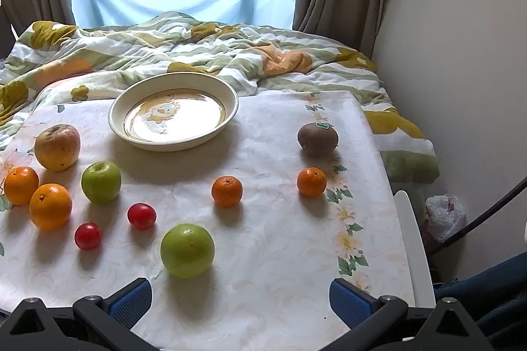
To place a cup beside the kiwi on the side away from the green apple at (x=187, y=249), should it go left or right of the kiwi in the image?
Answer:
right
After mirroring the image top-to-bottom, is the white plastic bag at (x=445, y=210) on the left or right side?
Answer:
right
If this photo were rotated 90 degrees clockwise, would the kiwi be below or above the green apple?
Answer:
below
